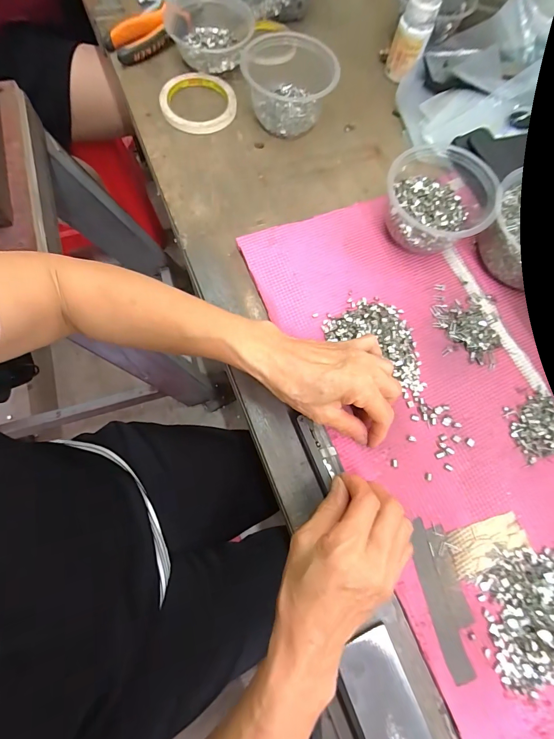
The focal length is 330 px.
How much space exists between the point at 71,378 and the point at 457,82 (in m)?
1.147

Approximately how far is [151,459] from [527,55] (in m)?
0.793

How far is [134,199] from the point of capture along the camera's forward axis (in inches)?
42.51

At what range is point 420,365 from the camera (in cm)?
35.0

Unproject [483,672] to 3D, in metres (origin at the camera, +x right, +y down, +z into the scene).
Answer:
(0.169, 0.248, 0.274)

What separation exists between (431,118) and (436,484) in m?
0.476

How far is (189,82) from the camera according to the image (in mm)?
451

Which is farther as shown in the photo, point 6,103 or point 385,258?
point 6,103

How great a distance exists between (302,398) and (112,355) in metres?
0.546

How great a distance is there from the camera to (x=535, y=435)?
13.07 inches

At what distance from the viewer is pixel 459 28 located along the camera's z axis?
1.556 ft

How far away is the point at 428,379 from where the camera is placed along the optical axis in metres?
0.348

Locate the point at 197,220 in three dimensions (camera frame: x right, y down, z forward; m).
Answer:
(-0.094, -0.177, 0.397)

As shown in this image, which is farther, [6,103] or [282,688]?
[6,103]

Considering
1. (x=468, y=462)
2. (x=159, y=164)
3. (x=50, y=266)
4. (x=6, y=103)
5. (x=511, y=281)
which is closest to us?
(x=50, y=266)

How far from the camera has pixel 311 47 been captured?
16.41 inches

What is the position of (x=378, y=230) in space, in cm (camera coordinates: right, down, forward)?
(11.9, -16.3, 39.4)

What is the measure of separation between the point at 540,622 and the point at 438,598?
8.3cm

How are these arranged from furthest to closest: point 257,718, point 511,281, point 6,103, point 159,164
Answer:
point 6,103, point 159,164, point 511,281, point 257,718

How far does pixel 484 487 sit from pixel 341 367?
7.64 inches

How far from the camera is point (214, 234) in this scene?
39.5 centimetres

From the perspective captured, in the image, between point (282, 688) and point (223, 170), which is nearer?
point (282, 688)

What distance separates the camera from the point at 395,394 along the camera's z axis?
299mm
